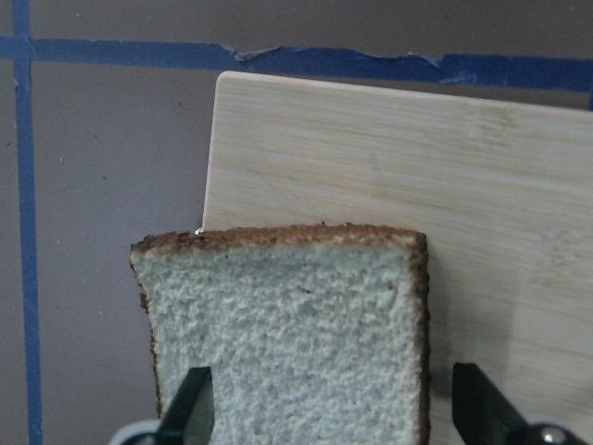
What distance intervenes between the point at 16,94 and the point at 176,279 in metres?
0.13

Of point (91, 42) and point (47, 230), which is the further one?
point (47, 230)

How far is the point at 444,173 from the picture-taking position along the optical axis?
14.2cm

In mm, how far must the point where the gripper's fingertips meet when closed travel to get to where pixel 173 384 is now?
61

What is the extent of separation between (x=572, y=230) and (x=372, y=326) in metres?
0.07

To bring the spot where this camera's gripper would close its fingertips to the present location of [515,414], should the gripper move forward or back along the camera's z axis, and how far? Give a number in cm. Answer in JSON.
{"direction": "back", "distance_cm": 4.6}

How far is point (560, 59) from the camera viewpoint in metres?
0.14

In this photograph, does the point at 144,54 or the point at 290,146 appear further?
the point at 144,54

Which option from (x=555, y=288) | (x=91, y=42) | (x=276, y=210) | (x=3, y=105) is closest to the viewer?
(x=555, y=288)

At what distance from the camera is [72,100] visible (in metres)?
0.19

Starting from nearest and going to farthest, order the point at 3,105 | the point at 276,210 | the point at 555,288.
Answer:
the point at 555,288, the point at 276,210, the point at 3,105

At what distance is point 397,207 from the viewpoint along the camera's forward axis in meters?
0.15

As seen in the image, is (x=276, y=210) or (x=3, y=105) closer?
(x=276, y=210)

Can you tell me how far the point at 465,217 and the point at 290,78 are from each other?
78 millimetres

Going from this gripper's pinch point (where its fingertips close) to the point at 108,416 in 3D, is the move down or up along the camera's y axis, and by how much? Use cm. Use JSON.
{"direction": "down", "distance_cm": 4.2}

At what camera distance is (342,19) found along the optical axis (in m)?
0.15

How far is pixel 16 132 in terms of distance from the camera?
0.681ft

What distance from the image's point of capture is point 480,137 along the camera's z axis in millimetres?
137

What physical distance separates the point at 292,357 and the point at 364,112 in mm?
89

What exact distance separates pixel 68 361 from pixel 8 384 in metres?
0.05

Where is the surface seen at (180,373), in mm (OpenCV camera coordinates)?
(-47, 59, 165)

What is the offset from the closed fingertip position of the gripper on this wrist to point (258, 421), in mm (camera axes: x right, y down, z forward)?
(-27, 15, -1)

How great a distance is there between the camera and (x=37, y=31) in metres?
0.19

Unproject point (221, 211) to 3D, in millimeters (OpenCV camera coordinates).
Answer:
(-32, -3, 169)

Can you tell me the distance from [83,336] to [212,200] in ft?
0.36

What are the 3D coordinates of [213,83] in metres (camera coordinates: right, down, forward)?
(-0.035, -0.054, 0.172)

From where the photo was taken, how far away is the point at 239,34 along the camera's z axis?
16.5cm
